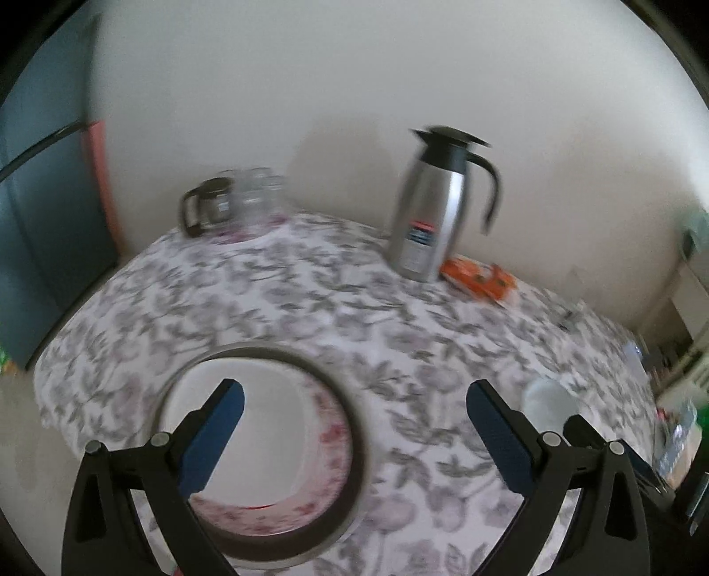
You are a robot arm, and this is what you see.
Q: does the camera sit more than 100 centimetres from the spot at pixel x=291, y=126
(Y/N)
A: N
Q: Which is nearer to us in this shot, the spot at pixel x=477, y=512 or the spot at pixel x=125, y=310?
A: spot at pixel x=477, y=512
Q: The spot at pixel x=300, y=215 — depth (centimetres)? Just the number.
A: 63.4
